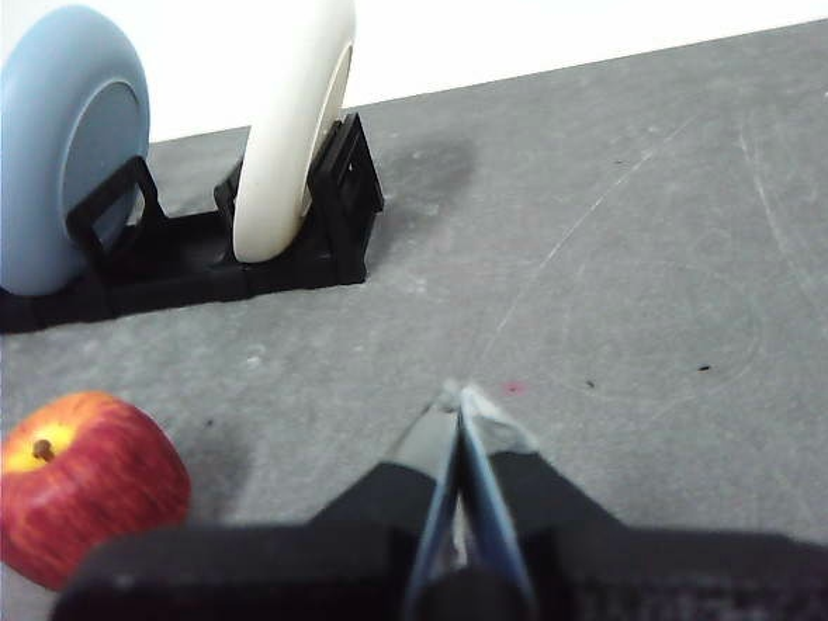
In this camera frame, the fingers aim at the apple once they move down.
Along the gripper's own axes, the blue plate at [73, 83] is offset from the fingertips by 22.8 centimetres left, 4.6 centimetres up and 27.9 centimetres forward.
Aligning the TCP with the apple requires a shift to the left.
